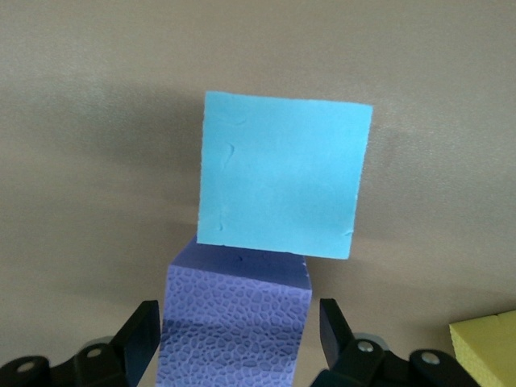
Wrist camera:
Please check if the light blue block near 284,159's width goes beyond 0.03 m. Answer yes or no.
yes

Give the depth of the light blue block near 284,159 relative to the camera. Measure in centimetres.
approx. 11.7 cm

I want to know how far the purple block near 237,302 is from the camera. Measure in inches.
approx. 5.0 in

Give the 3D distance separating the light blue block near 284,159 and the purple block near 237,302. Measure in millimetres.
approx. 61 mm

